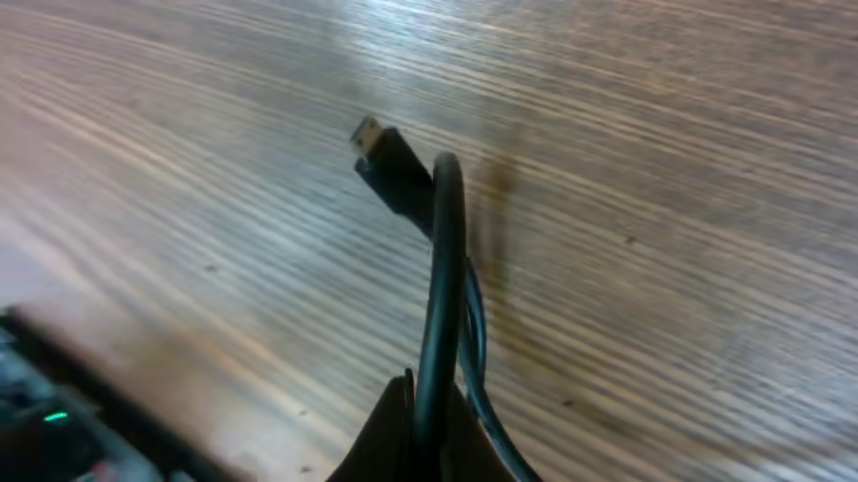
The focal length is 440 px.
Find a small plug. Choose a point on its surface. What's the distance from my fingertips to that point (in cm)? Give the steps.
Where the fingertips would meet: pixel (423, 399), depth: about 9.5 cm
Small plug: pixel (382, 151), depth: about 10.8 cm
Ahead = object depth - fingertip depth = 10.8 - 9.5 = 1.3 cm
Right of the fingertips: about -1.0 cm
Down from the fingertips: about -5.7 cm
Total distance = sqrt(ahead^2 + right^2 + down^2) = sqrt(1.3^2 + (-1.0)^2 + (-5.7)^2) = 5.9 cm
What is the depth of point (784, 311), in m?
0.118
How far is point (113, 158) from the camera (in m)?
0.239
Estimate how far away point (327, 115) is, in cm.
16.5
